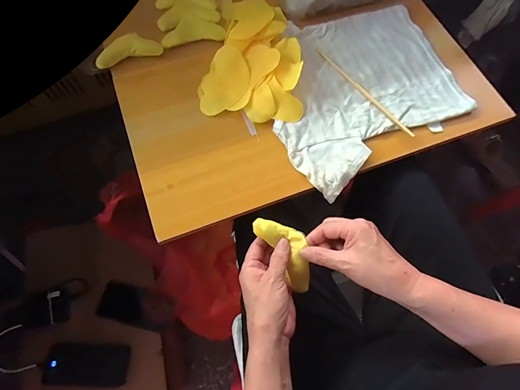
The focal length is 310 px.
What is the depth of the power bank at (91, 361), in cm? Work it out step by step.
Edge pixels: (45, 362), (129, 366)
Physical size ≈ 16.8 cm
Apparent size = √((129 - 45)² + (366 - 362)²) = 84 px
Depth = focal length × physical size / apparent size = 310 × 16.8 / 84 = 62.0 cm
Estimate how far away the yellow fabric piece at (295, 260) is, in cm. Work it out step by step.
Edge pixels: (258, 217), (307, 290)
Physical size ≈ 11.1 cm
Apparent size = √((307 - 258)² + (290 - 217)²) = 88 px
Depth = focal length × physical size / apparent size = 310 × 11.1 / 88 = 39.1 cm
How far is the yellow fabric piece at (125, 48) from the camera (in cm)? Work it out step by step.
Edge pixels: (95, 64), (163, 47)
Physical size ≈ 11.8 cm
Apparent size = √((163 - 95)² + (64 - 47)²) = 70 px
Depth = focal length × physical size / apparent size = 310 × 11.8 / 70 = 52.3 cm
